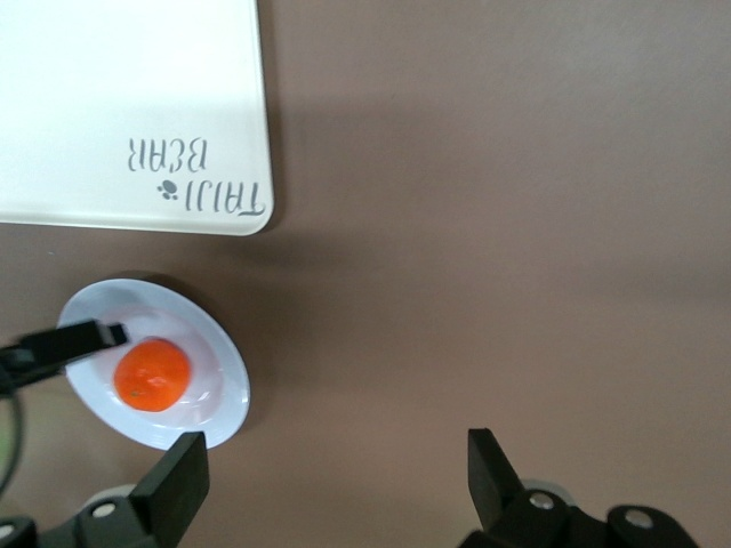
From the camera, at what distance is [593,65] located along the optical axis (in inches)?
12.43

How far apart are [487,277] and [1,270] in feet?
1.750

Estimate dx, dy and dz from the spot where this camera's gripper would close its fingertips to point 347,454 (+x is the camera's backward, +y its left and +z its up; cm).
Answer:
(-34.7, 1.3, -14.8)

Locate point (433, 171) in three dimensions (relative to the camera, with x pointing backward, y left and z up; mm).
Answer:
(-367, -54, 86)

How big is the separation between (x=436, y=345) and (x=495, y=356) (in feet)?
0.185

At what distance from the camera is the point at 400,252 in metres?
0.400

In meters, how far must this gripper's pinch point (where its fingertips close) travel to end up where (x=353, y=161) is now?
0.264

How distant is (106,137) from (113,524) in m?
0.405

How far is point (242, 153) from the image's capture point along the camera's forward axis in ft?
1.273

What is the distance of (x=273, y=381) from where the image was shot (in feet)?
1.605

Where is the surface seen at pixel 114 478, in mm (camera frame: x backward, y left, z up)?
(-612, 354, -284)

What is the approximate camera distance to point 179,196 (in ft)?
1.368

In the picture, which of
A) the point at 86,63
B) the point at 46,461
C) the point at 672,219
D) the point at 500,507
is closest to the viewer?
the point at 500,507

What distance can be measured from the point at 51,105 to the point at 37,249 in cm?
16.3

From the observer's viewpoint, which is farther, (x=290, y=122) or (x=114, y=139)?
(x=114, y=139)

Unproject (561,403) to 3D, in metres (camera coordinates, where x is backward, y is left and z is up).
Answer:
(-0.430, -0.189, -0.125)

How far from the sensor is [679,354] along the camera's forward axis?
38.9 centimetres

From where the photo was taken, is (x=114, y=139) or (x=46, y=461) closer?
(x=114, y=139)

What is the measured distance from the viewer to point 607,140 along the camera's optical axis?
0.333 metres

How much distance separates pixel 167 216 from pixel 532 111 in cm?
34.0

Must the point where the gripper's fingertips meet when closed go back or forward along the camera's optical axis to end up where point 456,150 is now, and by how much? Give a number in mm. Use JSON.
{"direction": "forward", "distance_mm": 193}

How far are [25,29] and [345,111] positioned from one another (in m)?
0.290

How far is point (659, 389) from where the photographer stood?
1.330 feet

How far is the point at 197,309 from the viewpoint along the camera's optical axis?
42.6 cm

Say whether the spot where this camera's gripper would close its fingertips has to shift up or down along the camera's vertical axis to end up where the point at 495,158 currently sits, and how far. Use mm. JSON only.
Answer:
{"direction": "up", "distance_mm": 154}

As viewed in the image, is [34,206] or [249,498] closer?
[34,206]

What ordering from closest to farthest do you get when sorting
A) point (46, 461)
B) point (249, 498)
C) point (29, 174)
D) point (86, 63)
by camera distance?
point (86, 63)
point (29, 174)
point (249, 498)
point (46, 461)
